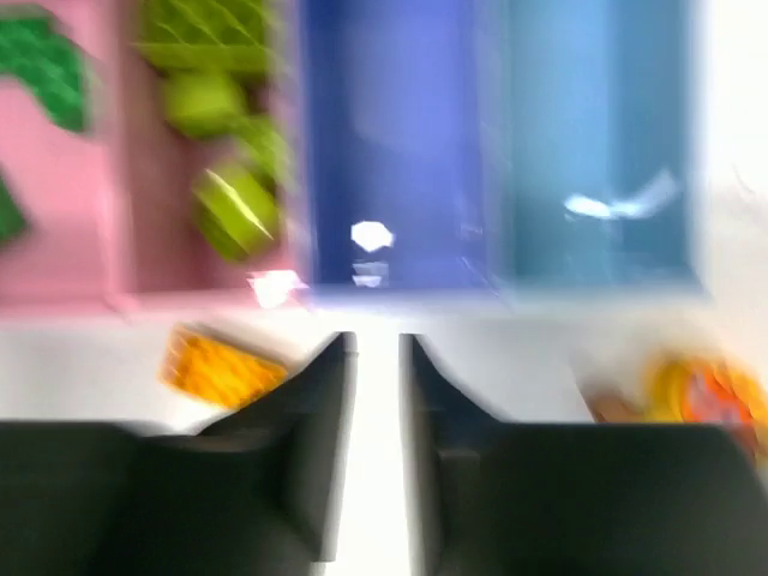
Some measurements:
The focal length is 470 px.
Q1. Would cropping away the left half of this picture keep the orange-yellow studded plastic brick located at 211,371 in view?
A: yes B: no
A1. B

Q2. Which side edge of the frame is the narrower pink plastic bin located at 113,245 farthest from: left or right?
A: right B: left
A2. A

